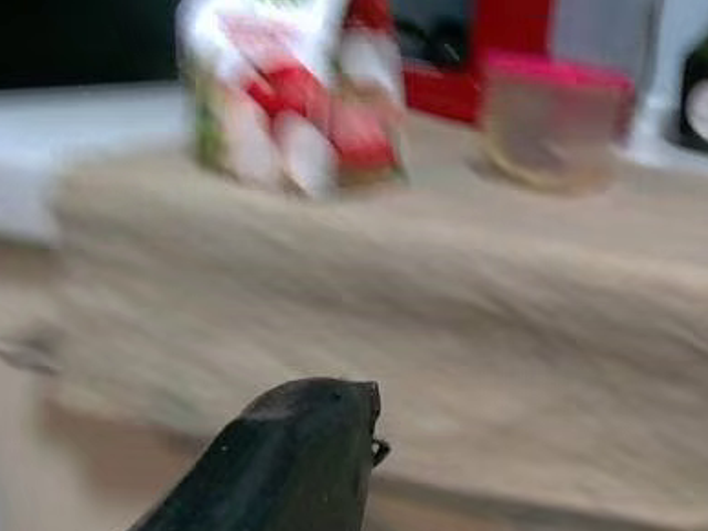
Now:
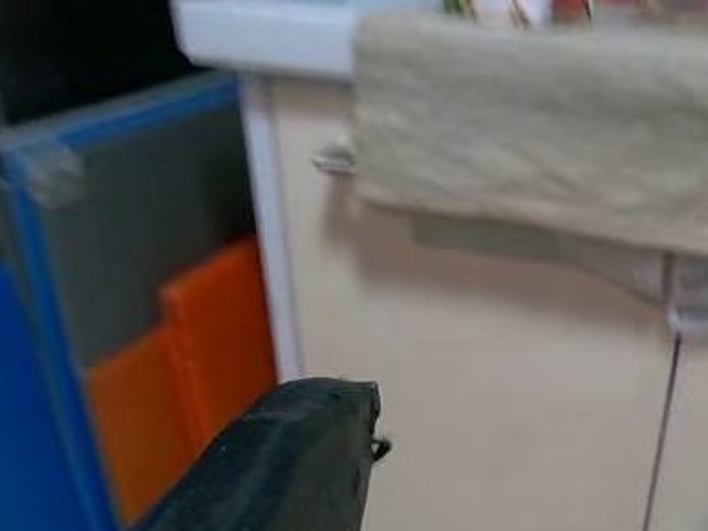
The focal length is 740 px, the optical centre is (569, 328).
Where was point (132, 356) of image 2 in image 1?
out of view
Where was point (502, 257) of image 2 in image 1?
hidden
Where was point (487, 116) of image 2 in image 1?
[241, 309]
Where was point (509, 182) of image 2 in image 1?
hidden
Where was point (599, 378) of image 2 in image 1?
out of view
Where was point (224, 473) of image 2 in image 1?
on the gripper
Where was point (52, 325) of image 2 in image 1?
out of view
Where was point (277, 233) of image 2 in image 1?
out of view
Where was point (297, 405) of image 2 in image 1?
on the gripper
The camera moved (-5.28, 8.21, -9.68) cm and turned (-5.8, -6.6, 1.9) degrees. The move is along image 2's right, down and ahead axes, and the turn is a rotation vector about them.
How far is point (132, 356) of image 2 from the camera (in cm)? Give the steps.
Same point in image 1: out of view, so can't triangulate
Estimated depth ≈ 50.3 cm
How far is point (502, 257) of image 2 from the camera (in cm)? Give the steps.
Same point in image 1: hidden, so can't triangulate
Estimated depth ≈ 46.7 cm
